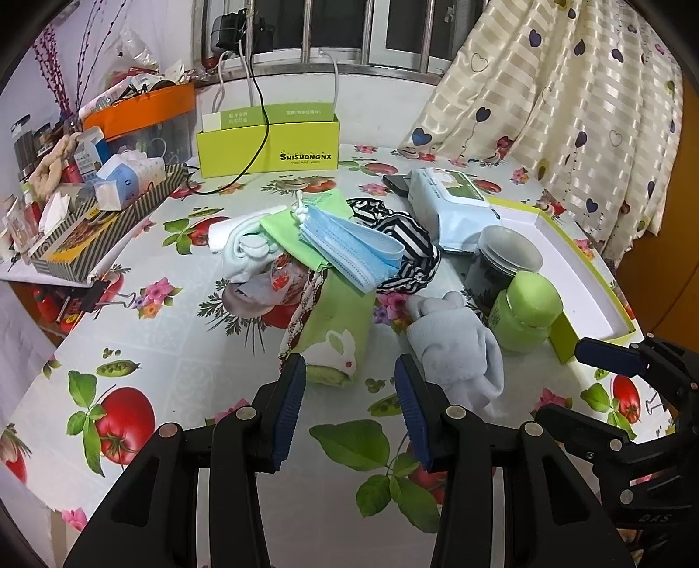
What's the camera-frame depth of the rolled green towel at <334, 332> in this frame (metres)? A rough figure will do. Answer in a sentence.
The distance from the camera to the rolled green towel at <334, 332> is 0.17 metres.
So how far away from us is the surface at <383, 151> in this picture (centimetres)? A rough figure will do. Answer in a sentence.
The surface at <383, 151> has a depth from the camera of 59 centimetres.
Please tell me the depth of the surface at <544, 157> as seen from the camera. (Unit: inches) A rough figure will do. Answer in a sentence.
The surface at <544, 157> lies at roughly 21 inches from the camera.
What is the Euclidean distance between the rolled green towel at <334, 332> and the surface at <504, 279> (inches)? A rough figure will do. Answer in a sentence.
The Euclidean distance from the rolled green towel at <334, 332> to the surface at <504, 279> measures 6 inches.
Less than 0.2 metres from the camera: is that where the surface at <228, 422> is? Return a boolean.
true
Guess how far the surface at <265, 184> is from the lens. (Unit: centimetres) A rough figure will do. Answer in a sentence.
Seen from the camera, the surface at <265, 184> lies at a depth of 41 centimetres.
